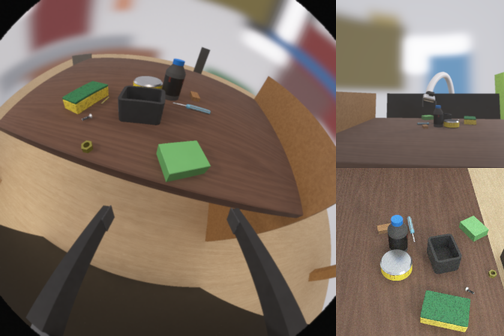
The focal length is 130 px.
Can you tell how far the sponge near (85,97) is from the camera?
22.7 cm
If I drew a straight line from the block near (194,97) to the nut near (86,144), how long would it be?
32.5 cm
how far away is the block near (194,97) from the camera in this shot
35.3 cm
